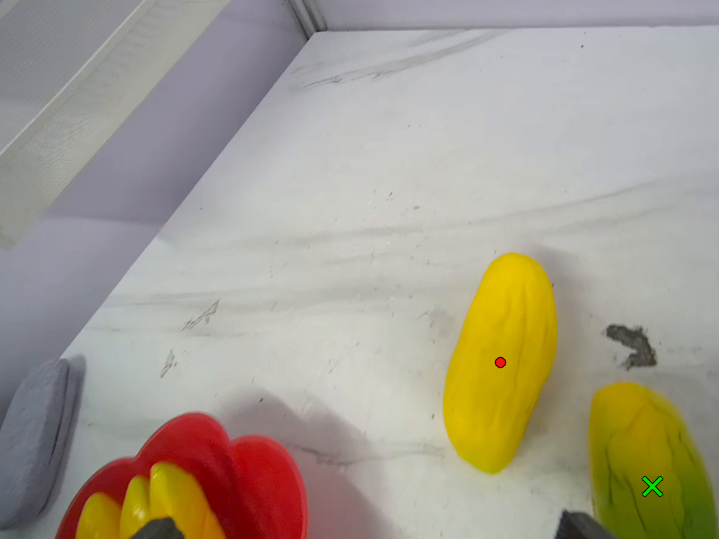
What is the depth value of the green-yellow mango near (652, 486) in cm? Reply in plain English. 17.6 centimeters or so.
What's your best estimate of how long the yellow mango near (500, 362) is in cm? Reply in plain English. Roughly 11.8 centimeters at its longest.
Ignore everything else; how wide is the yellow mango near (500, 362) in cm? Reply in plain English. Something like 5.4 centimeters.
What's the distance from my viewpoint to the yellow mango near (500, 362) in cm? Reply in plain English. Roughly 22.4 centimeters.
